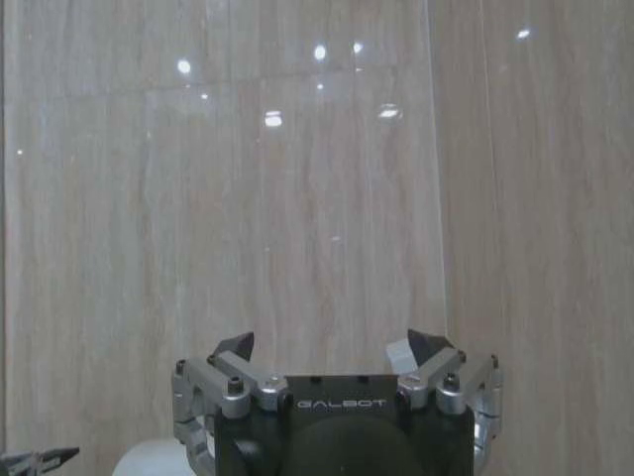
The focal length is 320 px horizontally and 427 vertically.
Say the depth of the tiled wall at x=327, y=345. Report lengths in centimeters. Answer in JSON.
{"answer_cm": 71.8}
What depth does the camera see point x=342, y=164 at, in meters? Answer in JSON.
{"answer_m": 0.756}
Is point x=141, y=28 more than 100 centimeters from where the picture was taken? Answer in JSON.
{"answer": false}
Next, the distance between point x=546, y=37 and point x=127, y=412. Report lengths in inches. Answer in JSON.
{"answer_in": 36.6}
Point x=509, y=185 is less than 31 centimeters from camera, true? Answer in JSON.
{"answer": false}
